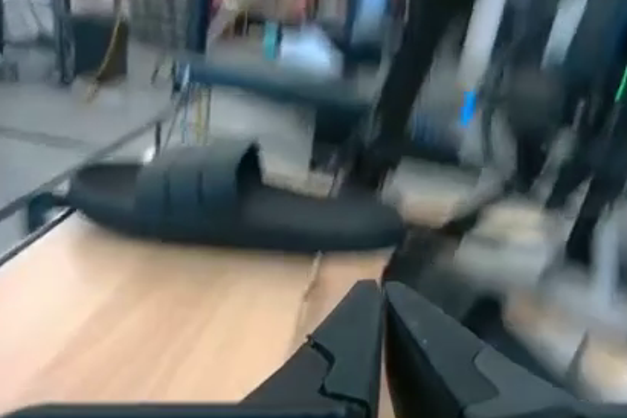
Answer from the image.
Q1. Figure out whether the carried slide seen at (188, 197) lies left or right of the hand.
A1. Left, as far as I can tell.

Q2. Compute the distance along the gripper's forward axis from the finger tips to the carried slide.
A2. Looks like 10.1 inches.

